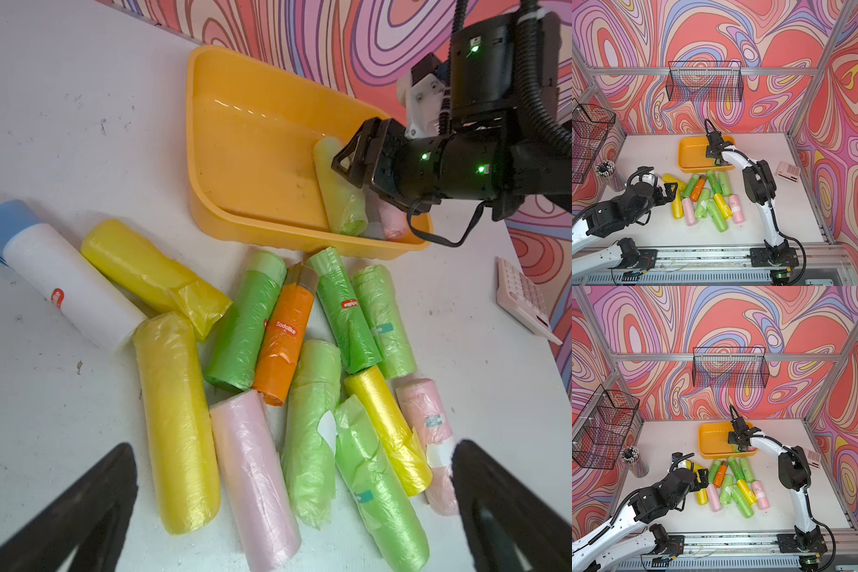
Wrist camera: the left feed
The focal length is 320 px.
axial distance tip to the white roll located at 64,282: 17.3 cm
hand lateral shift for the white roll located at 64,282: left: 18.6 cm
